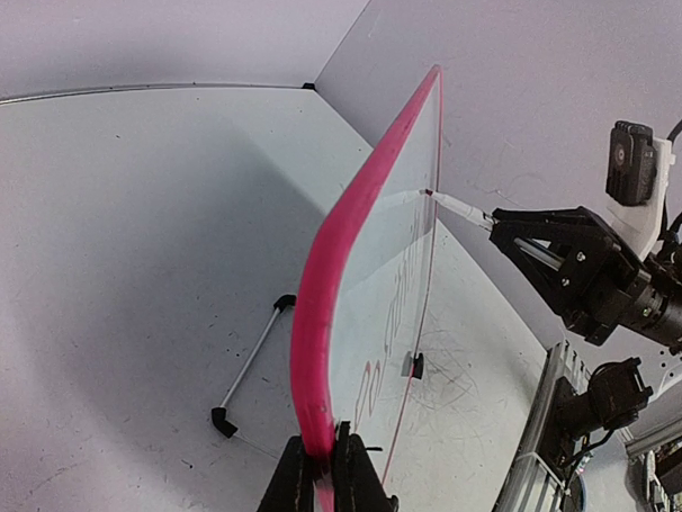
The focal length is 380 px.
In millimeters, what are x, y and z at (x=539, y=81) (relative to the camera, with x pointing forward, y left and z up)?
(542, -337, 292)

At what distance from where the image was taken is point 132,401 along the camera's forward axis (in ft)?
0.795

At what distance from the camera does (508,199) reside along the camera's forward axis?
63.6cm

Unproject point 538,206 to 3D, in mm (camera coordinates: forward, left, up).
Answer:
(609, -347, 86)

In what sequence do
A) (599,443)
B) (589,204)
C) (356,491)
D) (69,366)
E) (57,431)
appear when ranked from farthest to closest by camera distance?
(589,204)
(599,443)
(69,366)
(57,431)
(356,491)

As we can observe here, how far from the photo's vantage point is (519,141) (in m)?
0.594

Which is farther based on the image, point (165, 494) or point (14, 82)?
point (14, 82)

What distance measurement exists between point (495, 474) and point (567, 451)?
0.165 m

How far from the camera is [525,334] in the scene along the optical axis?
2.025 feet

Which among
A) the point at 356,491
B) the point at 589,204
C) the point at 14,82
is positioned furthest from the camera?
the point at 589,204

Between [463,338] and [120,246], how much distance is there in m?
0.437

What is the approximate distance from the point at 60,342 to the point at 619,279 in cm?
39.8

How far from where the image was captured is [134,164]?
14.89 inches

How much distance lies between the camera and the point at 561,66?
51.2 cm

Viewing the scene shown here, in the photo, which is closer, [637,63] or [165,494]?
[165,494]

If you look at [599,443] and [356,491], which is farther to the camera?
[599,443]

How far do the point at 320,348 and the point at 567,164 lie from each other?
2.125 feet

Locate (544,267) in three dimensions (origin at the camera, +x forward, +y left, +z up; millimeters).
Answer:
(242, -141, -8)

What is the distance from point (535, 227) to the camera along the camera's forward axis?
9.12 inches

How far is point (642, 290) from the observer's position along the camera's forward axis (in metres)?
0.193

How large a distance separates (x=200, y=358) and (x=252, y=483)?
111 mm

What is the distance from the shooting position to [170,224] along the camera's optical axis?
360 millimetres

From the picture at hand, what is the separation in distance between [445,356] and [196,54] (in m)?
0.578
